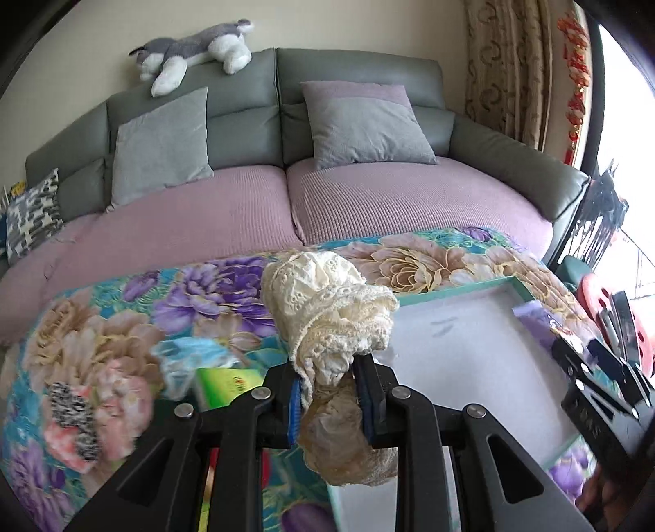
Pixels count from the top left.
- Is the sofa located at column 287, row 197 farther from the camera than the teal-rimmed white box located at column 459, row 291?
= Yes.
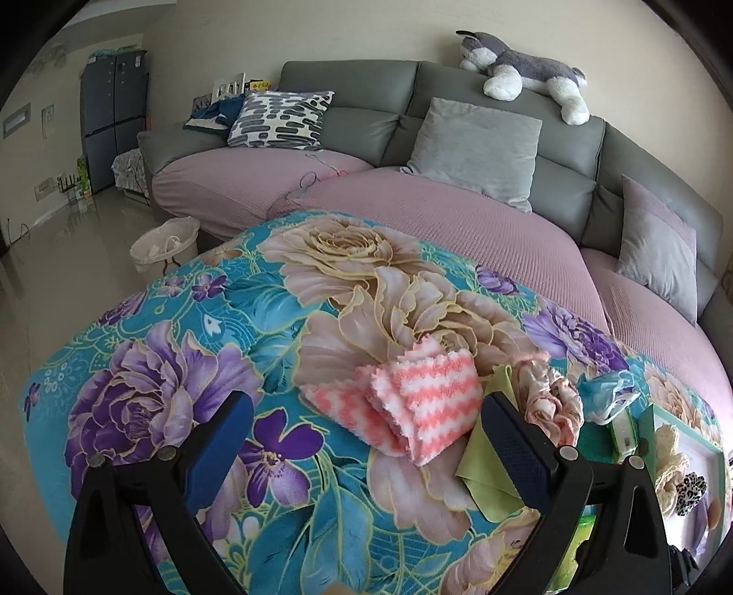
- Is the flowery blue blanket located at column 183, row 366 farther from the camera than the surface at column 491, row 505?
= Yes.
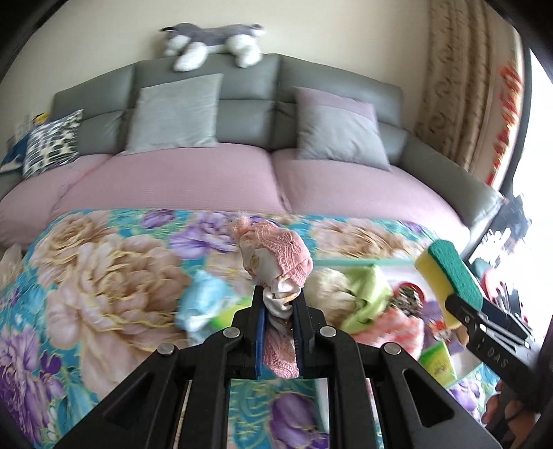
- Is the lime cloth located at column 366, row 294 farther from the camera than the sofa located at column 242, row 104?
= No.
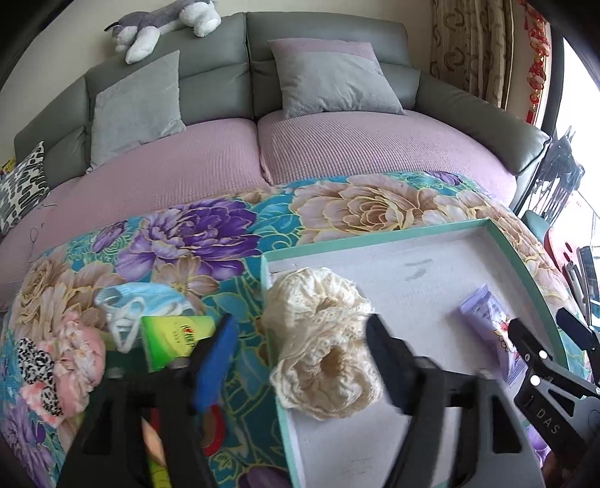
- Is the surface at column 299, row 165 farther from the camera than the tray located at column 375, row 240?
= Yes.
